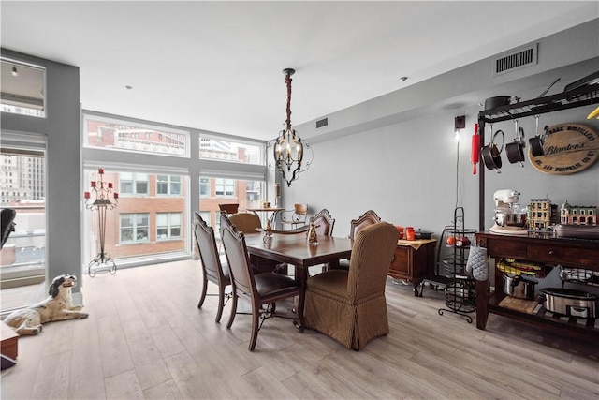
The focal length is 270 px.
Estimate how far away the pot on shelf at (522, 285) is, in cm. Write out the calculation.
Edge pixels: (503, 284), (535, 290)
Physical size: about 31.7 cm
Size in the image = sqrt((535 - 503)^2 + (290 - 284)^2) = 33 px
Distance from the camera = focal length * physical size / size in the image = 270 * 31.7 / 33 = 259.4 cm
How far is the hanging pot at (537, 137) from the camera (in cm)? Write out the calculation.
Edge pixels: (536, 115), (536, 157)
Physical size: about 35.3 cm
Size in the image = 157 - 115 = 42 px
Distance from the camera = focal length * physical size / size in the image = 270 * 35.3 / 42 = 226.9 cm
